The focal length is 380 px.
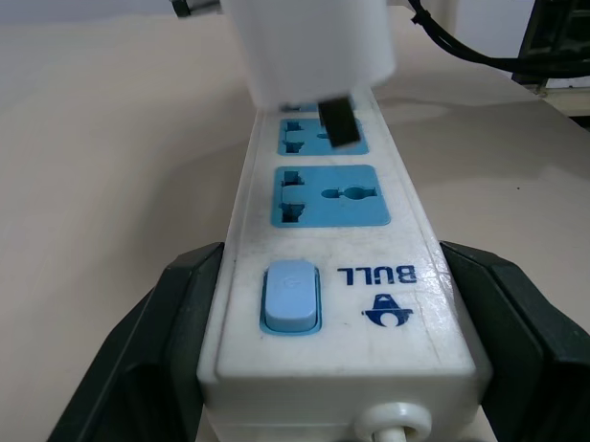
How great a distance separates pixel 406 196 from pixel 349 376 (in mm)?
58

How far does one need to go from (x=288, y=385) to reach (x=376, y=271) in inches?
1.23

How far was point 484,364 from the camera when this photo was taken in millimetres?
67

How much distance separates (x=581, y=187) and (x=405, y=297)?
145mm

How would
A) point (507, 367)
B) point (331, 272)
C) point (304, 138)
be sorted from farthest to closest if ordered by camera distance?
point (304, 138) > point (331, 272) > point (507, 367)

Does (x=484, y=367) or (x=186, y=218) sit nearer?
(x=484, y=367)

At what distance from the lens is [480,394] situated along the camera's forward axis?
0.070m

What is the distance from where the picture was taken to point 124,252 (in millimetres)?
140

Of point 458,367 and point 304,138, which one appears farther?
point 304,138

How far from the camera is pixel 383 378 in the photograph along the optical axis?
0.067 m

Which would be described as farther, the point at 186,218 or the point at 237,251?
the point at 186,218

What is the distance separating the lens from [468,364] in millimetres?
67

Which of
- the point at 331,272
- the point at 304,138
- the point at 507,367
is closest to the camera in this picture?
the point at 507,367

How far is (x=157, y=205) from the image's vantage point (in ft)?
0.537

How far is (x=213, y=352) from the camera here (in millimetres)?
70

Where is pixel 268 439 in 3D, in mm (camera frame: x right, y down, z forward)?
(-6, 48, 81)

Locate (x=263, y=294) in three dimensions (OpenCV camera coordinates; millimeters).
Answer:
(-7, 15, 79)

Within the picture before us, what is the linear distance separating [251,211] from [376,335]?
48mm

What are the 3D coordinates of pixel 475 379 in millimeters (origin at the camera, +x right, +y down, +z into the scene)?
(32, 28, 67)

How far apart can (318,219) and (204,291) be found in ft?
0.116

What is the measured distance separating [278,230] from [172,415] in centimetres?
4.8

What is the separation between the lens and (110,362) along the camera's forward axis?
0.196 ft

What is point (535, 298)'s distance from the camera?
66 millimetres
